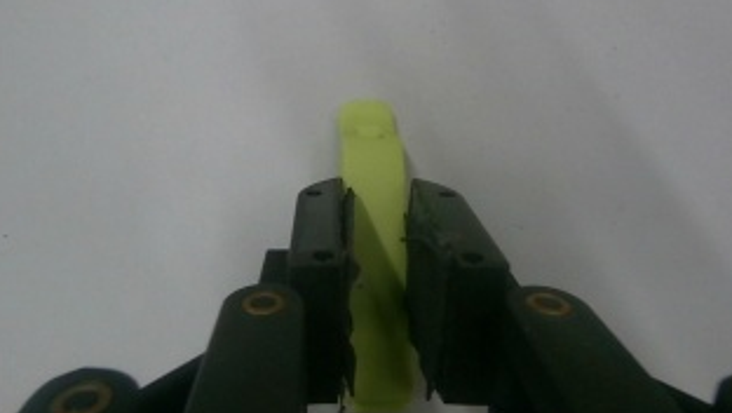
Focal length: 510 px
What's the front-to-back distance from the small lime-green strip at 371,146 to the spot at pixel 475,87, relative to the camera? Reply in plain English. About 0.031 meters further away.
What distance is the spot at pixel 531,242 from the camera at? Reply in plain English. Estimated at 0.117 meters.
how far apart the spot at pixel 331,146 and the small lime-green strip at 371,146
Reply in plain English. Best guess: 0.026 meters.
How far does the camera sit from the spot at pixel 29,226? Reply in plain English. Close to 0.110 meters.
